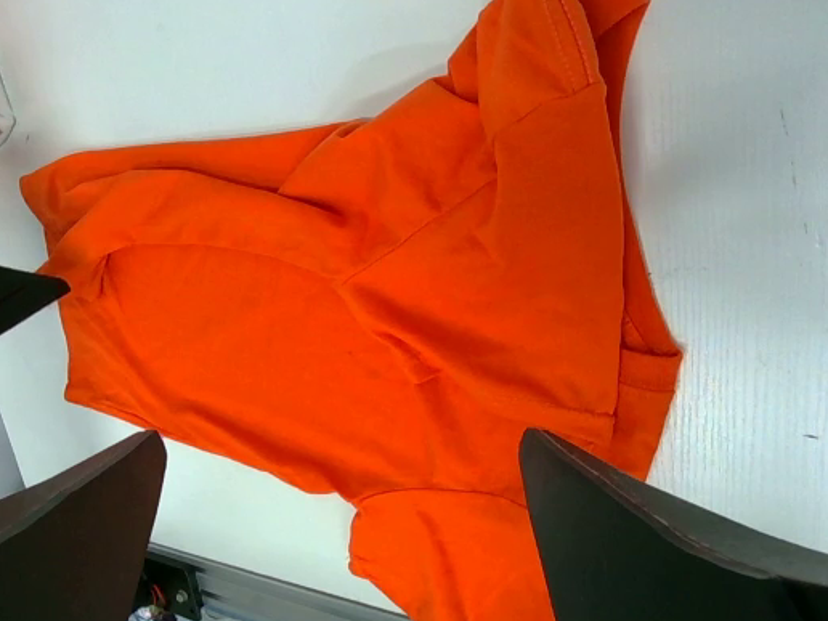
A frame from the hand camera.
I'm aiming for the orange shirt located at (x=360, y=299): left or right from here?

right

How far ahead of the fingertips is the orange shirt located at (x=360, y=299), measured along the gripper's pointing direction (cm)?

21.4 cm

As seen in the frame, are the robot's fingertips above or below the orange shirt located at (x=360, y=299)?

below

